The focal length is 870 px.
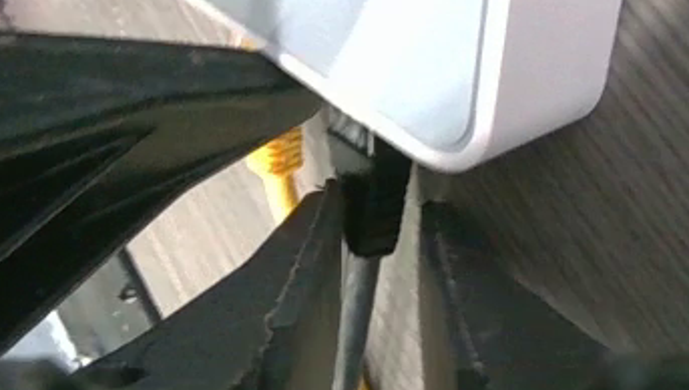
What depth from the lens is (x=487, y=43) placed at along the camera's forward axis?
0.313 ft

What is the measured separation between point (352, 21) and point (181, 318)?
0.143 ft

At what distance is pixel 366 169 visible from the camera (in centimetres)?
14.5

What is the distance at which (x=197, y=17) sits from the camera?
0.204 metres

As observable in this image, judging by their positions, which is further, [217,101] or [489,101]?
[217,101]

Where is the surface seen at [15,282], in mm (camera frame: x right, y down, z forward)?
(-50, 13, 136)

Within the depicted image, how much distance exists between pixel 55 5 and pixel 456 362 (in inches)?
9.69

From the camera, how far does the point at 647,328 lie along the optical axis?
0.399 feet

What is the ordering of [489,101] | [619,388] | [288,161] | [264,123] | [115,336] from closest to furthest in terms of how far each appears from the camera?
[619,388] → [489,101] → [264,123] → [288,161] → [115,336]

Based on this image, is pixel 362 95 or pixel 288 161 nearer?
pixel 362 95

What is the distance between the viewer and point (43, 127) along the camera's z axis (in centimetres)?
10.1

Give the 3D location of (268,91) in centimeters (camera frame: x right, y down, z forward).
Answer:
(-1.2, -1.6, 13.3)

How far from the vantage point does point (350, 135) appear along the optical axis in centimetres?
14.7

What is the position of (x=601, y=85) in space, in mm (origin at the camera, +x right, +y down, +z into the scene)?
(33, -14, 110)

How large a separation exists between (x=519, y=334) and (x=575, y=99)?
36 millimetres

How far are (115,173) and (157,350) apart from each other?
5.4 cm

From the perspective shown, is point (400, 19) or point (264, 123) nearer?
point (400, 19)

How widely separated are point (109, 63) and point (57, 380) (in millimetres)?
83

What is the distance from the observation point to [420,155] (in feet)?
0.361

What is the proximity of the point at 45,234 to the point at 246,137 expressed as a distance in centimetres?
3.4

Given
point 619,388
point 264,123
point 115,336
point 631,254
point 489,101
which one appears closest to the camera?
point 619,388

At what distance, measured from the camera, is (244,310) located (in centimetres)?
9.5

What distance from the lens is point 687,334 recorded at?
11.6 centimetres
